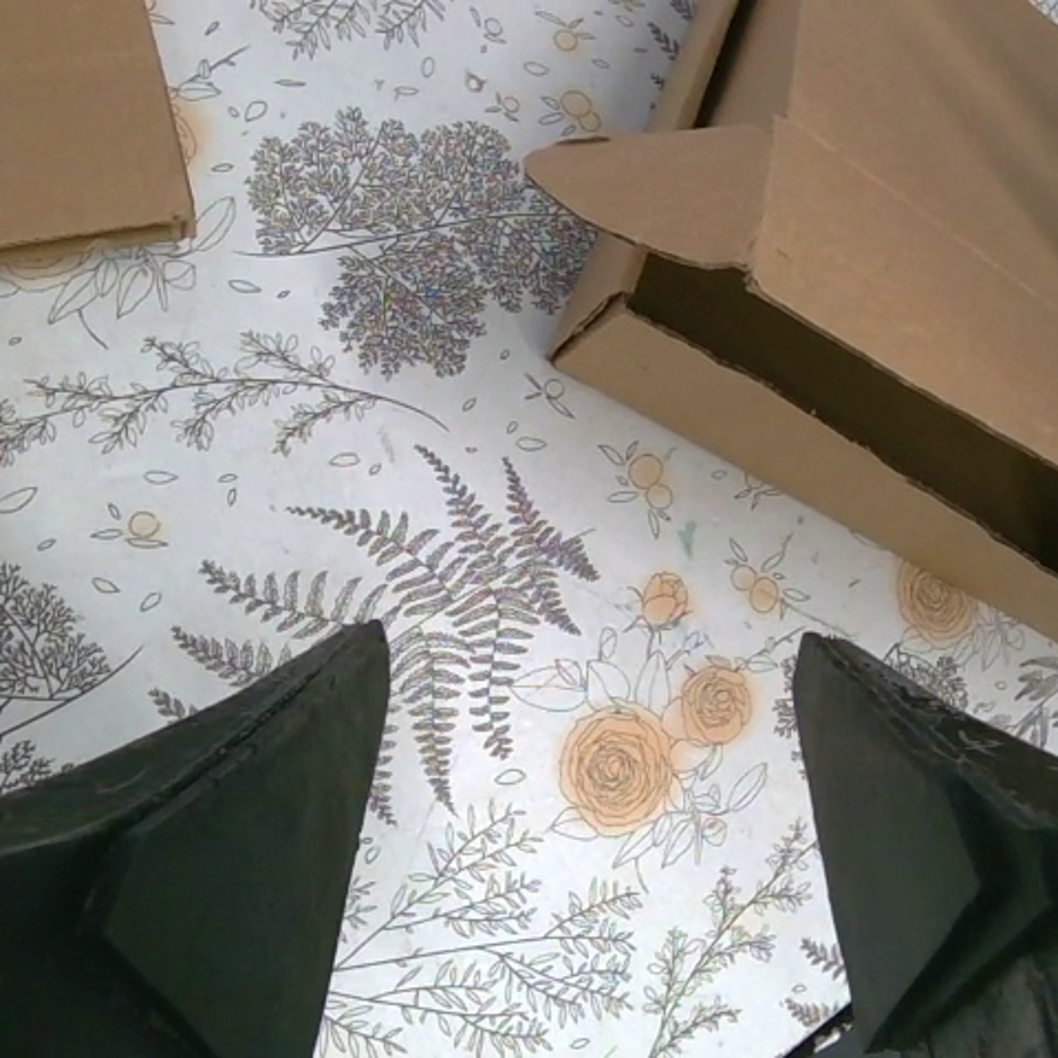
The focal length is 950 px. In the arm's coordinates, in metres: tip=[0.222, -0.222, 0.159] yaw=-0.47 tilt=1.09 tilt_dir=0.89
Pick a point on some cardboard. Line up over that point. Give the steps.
Cardboard: pixel (933, 292)
Spot straight below the gripper: (407, 682)
Offset right in the picture ≈ 0.078 m
Offset up in the picture ≈ 0.078 m
Picture right, in the arm's axes = (cos(yaw), sin(yaw)) = (cos(-0.47), sin(-0.47)) = (0.892, -0.453)
Picture up, in the arm's axes = (-sin(yaw), cos(yaw)) = (0.453, 0.892)
Move = offset right * picture right + offset up * picture up = 0.078 * (0.892, -0.453) + 0.078 * (0.453, 0.892) = (0.105, 0.034) m
Target = tip + move = (0.222, -0.222) + (0.105, 0.034) = (0.327, -0.188) m
Length of the move = sqrt(0.105^2 + 0.034^2) = 0.110 m
Already lined up (within 0.02 m)? 0.110 >= 0.02, so no
